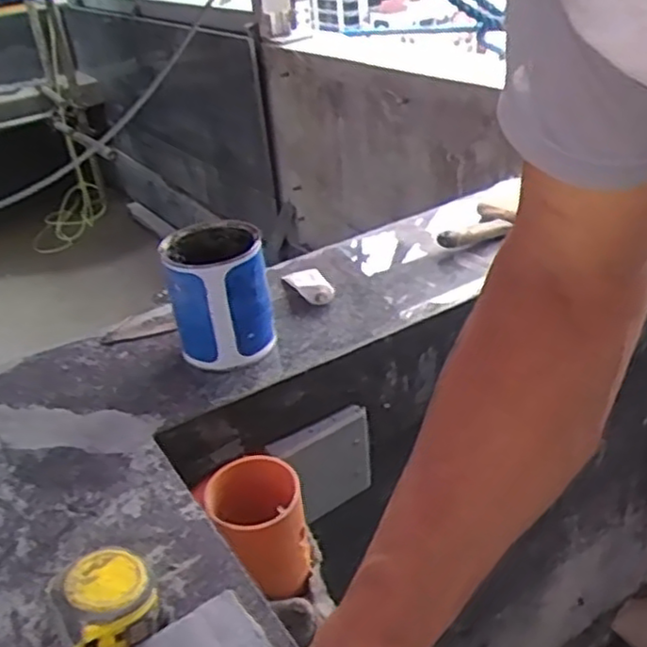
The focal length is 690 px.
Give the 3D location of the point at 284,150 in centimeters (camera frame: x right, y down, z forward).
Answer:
(-15.3, -68.5, 272.1)

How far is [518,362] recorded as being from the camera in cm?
34.4

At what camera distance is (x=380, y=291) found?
821 mm

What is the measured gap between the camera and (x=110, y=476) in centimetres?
58.8

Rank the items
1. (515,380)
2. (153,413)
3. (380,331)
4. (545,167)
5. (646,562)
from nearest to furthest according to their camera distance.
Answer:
(545,167), (515,380), (153,413), (380,331), (646,562)

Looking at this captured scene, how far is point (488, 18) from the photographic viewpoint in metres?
1.48

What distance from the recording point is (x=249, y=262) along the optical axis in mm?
661

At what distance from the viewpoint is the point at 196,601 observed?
0.47 meters

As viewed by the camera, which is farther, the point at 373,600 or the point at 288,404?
the point at 288,404

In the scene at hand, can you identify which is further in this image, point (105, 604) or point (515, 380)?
point (105, 604)

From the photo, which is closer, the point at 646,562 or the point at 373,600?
the point at 373,600

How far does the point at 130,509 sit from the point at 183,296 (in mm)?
216

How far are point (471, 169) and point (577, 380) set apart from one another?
152.2 centimetres

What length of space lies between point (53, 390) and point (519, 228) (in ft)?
1.73

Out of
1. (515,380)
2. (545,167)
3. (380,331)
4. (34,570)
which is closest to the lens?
(545,167)

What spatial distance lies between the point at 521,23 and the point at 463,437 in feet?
0.61

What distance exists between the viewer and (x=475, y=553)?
1.093 ft

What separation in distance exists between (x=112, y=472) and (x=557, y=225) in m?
0.43

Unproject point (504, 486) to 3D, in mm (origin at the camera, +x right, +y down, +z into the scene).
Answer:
(88, 80, 339)

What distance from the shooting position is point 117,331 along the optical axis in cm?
78.2

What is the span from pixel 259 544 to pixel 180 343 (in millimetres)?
271

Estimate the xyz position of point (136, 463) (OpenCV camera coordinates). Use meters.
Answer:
(-0.163, 0.122, 0.596)

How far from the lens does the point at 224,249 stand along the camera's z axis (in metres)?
0.75
